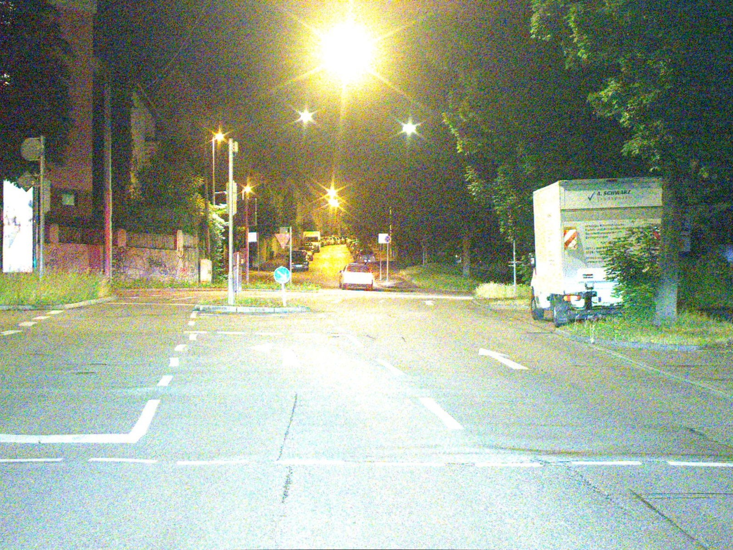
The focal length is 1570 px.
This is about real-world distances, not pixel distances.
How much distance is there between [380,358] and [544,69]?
70.4 feet

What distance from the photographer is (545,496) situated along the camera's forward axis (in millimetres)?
10126

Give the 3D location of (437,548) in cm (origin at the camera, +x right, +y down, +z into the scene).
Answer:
(37, 142, 824)

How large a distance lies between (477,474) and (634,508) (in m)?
1.70

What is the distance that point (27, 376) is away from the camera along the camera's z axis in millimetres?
18669

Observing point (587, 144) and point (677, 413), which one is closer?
point (677, 413)

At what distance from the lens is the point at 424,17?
45.1m

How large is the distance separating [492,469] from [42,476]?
321 cm

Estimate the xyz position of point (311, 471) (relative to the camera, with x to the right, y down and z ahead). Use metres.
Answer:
(-0.40, 1.40, 11.21)

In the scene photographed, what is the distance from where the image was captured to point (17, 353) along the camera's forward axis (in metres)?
22.7

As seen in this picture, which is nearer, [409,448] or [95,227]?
[409,448]

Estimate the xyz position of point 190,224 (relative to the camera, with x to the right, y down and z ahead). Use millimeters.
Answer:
(-8292, -2360, 73817)

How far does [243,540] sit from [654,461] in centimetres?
443

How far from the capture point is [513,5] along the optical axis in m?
42.2

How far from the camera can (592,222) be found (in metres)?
31.6

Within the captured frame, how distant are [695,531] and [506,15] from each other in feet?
114

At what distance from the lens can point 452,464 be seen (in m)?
11.7

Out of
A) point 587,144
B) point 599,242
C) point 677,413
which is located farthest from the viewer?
point 587,144

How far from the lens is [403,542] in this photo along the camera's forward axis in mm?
8436

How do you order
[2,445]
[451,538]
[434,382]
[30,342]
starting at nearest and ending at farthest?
[451,538]
[2,445]
[434,382]
[30,342]

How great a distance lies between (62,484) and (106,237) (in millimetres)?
59184

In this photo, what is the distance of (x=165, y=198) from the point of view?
3009 inches
